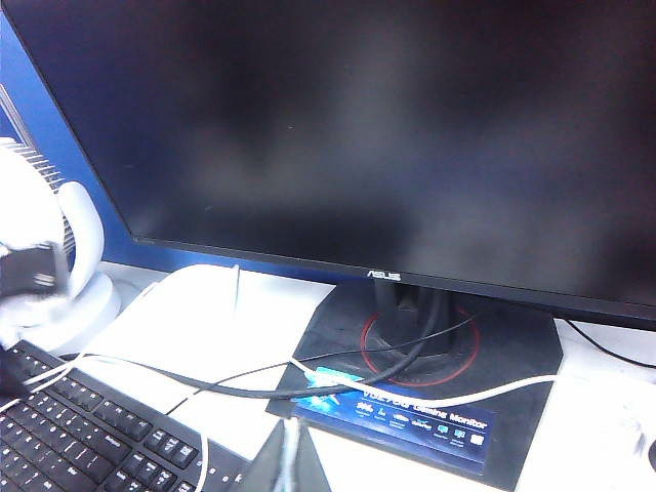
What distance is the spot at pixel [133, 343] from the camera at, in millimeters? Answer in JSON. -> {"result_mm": 592}
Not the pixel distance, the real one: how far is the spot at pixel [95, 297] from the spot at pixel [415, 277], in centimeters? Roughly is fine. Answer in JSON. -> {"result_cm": 54}
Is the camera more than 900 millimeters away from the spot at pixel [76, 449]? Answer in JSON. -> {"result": false}
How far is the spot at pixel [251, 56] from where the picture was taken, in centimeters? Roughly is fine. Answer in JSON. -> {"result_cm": 31}
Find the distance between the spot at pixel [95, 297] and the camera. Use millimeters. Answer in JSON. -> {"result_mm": 702}
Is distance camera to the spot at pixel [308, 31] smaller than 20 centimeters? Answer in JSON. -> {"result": false}
